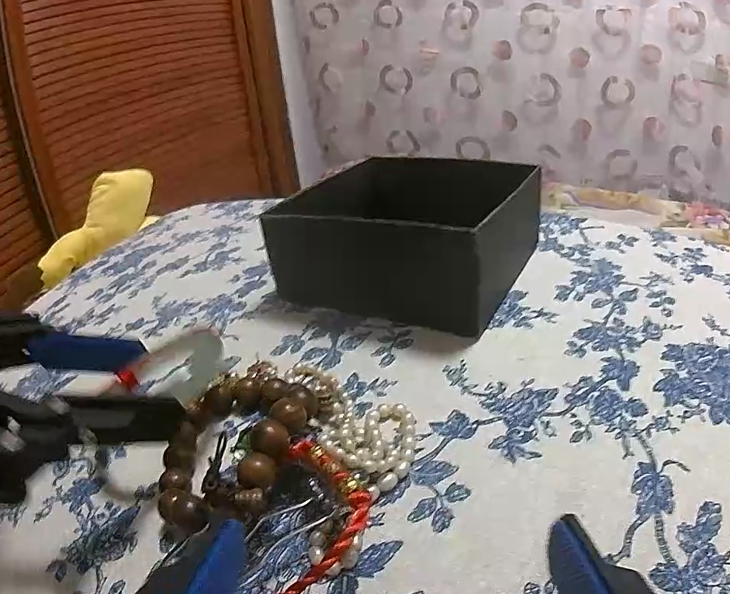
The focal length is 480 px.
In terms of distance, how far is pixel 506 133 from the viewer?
77.69 inches

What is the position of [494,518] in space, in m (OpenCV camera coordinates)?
(0.042, 0.071, 0.140)

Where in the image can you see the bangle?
(188, 356)

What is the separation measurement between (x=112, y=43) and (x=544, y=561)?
117.1cm

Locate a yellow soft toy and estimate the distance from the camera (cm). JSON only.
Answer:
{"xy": [103, 208], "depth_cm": 64.7}

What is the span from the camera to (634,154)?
1752mm

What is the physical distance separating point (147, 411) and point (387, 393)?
0.329 feet

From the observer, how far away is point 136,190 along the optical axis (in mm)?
695

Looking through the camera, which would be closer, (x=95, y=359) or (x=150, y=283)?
(x=95, y=359)

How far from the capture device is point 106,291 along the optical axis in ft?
1.211

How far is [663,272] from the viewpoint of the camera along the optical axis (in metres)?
0.271

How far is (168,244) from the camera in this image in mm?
439

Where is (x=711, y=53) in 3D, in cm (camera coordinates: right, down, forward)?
(132.8, -108.6, 137.2)

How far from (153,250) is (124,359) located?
0.812 feet

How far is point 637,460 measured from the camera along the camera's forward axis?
0.491ft

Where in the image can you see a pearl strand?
[376, 442]

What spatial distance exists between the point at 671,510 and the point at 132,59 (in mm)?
1202

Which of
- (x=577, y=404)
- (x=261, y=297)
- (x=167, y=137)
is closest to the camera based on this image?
(x=577, y=404)

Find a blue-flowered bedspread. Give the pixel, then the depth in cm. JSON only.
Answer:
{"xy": [670, 419], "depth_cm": 16.4}

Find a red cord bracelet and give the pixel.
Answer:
[351, 534]

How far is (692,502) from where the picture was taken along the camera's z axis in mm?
128

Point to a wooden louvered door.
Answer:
(11, 69)

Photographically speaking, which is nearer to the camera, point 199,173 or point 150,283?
point 150,283
